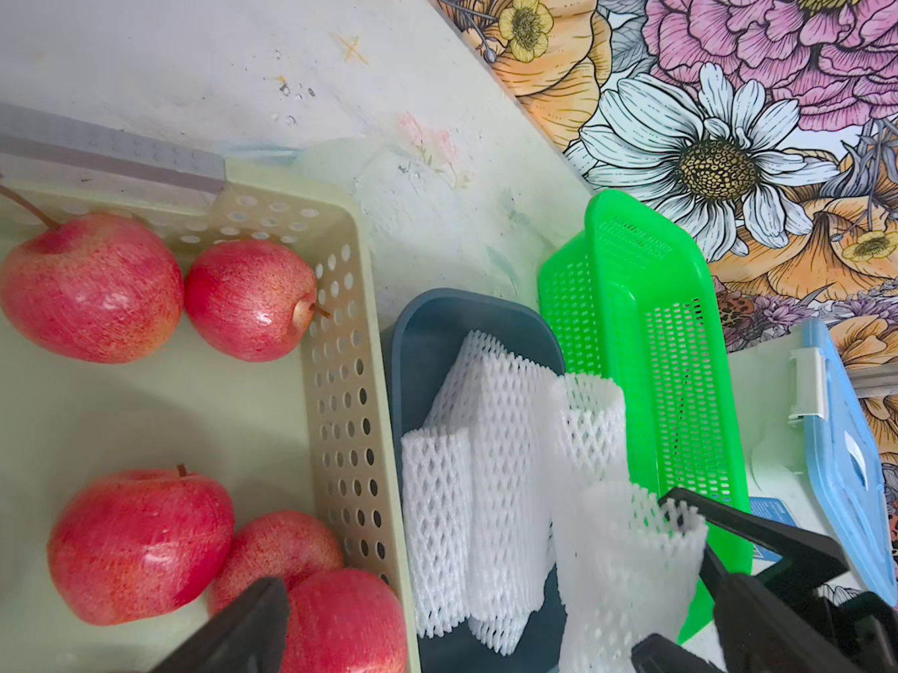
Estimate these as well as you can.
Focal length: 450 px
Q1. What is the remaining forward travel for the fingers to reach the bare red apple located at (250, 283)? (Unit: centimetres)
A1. 14.9 cm

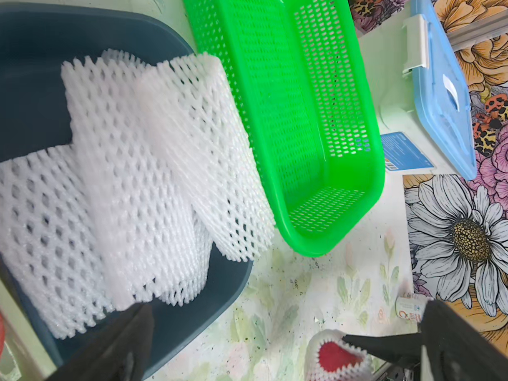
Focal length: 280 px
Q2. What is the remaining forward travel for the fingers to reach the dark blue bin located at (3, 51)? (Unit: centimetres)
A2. 14.2 cm

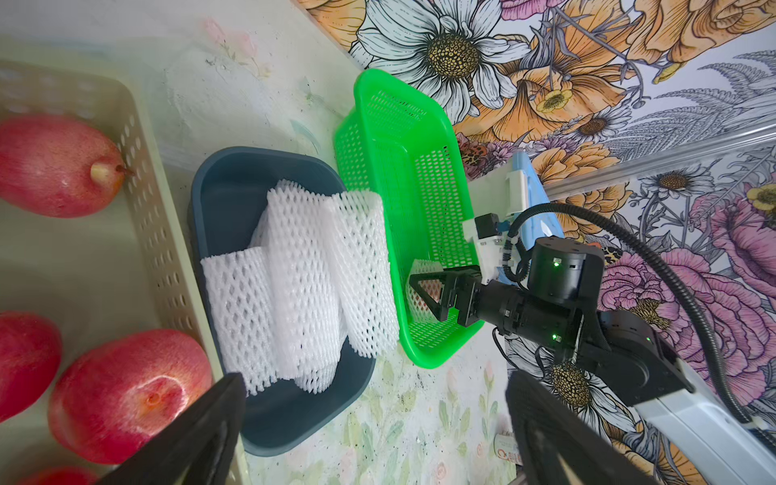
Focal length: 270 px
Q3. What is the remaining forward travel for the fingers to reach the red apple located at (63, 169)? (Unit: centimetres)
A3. 10.3 cm

